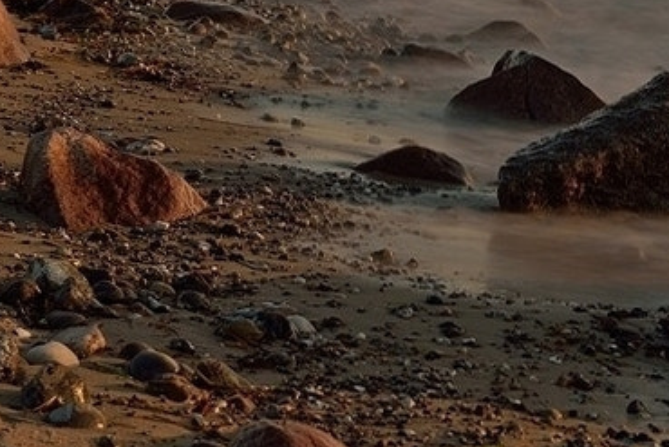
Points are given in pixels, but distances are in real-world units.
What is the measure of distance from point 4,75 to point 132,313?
3288mm

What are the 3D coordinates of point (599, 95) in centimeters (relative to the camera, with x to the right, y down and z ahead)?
(156, -76, 976)

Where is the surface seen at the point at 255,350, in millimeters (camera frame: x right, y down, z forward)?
(-215, 350, 4680)

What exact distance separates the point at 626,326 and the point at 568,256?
84cm

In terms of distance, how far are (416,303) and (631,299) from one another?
87cm

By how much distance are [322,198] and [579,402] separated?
2.06m

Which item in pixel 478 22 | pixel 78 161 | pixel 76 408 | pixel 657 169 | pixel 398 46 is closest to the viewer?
pixel 76 408

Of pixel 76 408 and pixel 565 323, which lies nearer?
pixel 76 408

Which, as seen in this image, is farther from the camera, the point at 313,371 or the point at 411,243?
the point at 411,243

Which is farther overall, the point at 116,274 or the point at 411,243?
the point at 411,243

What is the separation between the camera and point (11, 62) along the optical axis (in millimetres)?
7995

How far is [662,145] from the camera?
6.74 metres

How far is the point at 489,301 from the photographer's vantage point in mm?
5462

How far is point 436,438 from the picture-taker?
417 cm

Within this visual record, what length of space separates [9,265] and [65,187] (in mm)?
581

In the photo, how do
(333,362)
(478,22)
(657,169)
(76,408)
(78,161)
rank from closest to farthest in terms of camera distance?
(76,408) < (333,362) < (78,161) < (657,169) < (478,22)

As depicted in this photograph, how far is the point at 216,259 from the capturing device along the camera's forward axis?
5441 millimetres

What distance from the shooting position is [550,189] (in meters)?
6.66

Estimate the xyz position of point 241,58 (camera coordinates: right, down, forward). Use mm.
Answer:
(-520, -924, 9458)

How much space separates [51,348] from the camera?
4235 millimetres

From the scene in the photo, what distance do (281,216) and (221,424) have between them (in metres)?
2.14

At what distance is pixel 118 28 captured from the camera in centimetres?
939

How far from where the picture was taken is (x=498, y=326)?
17.1 feet
